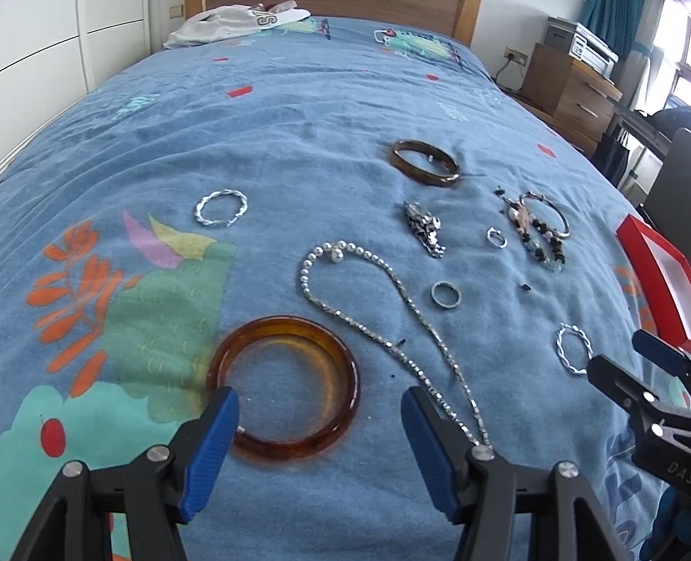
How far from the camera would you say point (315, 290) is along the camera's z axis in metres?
0.18

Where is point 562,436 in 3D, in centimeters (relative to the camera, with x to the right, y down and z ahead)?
(13.8, 9.1, 14.2)

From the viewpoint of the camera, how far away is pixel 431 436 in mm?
82

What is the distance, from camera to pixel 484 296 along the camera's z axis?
202mm

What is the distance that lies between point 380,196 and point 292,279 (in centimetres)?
11.0

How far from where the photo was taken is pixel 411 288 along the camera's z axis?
0.20 meters

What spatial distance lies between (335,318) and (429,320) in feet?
0.19

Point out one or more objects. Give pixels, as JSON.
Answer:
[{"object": "dark chair", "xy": [688, 194]}, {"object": "pearl-and-silver necklace", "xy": [376, 317]}, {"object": "small twisted hoop", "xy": [221, 208]}, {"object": "amber bangle", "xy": [285, 388]}]

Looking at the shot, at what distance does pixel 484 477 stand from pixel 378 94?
522 mm

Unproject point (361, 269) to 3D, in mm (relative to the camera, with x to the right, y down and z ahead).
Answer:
(10, -7, 201)

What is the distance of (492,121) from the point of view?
0.51m

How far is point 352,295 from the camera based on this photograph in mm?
188

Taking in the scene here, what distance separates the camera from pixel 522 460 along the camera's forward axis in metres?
0.13

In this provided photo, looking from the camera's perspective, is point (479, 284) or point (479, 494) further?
point (479, 284)

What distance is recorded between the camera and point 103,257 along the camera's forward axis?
17.5 cm

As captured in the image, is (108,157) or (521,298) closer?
(521,298)

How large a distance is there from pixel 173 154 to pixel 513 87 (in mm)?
2151

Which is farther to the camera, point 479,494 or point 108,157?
point 108,157
